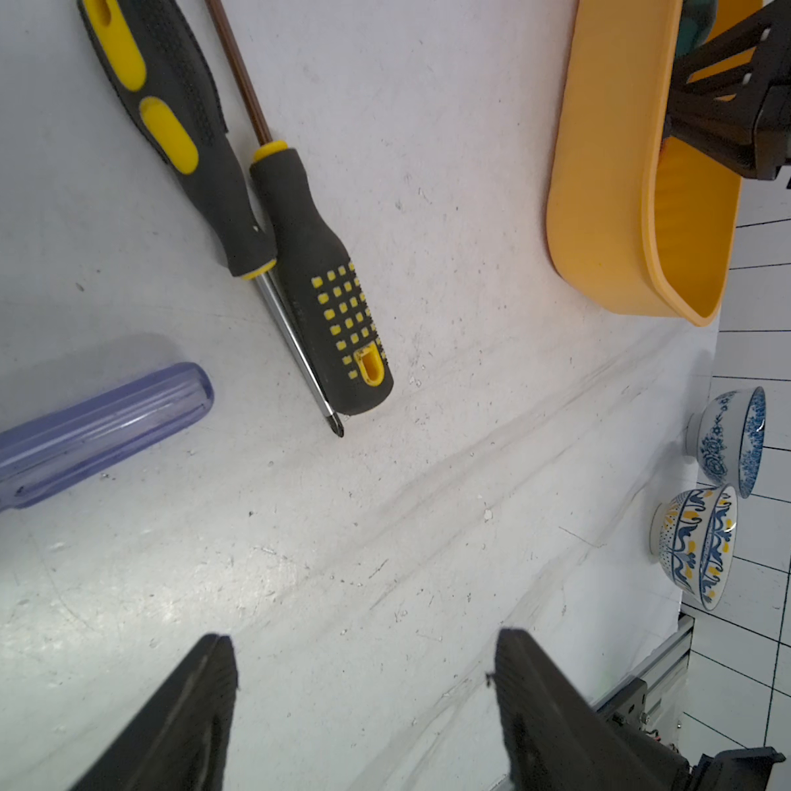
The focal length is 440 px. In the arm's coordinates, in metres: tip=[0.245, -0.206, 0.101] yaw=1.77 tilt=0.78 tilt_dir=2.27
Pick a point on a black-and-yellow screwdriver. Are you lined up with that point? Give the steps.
Black-and-yellow screwdriver: at (140, 31)
Going straight down, the gripper lands at: (192, 524)
Error right in the image ≈ -0.018 m
Error up in the image ≈ 0.133 m
Image right, in the arm's axes = (cos(yaw), sin(yaw)) = (cos(1.77), sin(1.77)) = (-0.198, 0.980)
Image up, in the arm's axes = (-sin(yaw), cos(yaw)) = (-0.980, -0.198)
Move = error right × image right + error up × image up = -0.018 × (-0.198, 0.980) + 0.133 × (-0.980, -0.198) = (-0.127, -0.044) m
Target = tip + move = (0.245, -0.206) + (-0.127, -0.044) = (0.118, -0.250) m
Distance to move = √((-0.127)² + (-0.044)²) = 0.134 m
Lined up (within 0.02 m)? 0.134 ≥ 0.02, so no
